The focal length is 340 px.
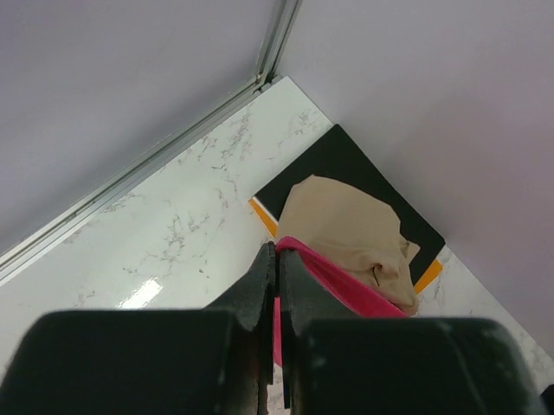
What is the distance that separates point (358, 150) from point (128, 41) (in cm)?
43.5

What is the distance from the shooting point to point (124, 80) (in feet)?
1.338

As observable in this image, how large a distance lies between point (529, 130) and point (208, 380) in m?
0.502

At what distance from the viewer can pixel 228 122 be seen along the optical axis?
61.6cm

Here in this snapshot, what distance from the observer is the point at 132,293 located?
19.98 inches

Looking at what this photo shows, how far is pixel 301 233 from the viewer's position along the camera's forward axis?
0.522 m

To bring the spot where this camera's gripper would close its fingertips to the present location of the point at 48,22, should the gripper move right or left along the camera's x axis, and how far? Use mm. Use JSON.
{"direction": "left", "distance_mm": 192}

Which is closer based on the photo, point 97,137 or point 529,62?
point 529,62

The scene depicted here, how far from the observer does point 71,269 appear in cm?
49.5

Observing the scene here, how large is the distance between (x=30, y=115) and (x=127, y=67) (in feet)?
0.379

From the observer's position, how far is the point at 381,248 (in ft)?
1.706

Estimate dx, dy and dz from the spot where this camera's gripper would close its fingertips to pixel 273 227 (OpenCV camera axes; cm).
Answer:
(-1.1, 1.3, 41.1)

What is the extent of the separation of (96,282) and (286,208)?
30.6 cm

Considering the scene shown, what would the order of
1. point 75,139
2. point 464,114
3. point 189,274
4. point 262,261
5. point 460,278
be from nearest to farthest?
point 262,261, point 75,139, point 464,114, point 189,274, point 460,278

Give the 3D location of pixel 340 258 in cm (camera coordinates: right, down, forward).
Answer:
(8.6, 7.3, 49.6)

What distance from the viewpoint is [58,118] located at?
0.375m

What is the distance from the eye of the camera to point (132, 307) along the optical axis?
1.652 ft

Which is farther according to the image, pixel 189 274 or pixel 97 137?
pixel 189 274

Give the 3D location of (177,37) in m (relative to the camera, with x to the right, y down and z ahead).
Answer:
(-0.130, -0.212, 0.417)

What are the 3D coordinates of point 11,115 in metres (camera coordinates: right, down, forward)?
(-0.263, -0.091, 0.326)

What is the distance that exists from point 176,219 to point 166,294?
0.119 m

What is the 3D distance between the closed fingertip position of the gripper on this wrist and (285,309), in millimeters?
69

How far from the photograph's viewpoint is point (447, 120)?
483mm

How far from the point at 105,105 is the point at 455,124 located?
0.470 m

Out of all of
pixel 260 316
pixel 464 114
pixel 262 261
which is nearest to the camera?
pixel 260 316

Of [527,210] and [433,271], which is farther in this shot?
[433,271]

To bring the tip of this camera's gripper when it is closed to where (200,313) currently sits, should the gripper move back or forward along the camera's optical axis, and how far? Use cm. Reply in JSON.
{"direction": "back", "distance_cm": 11.5}
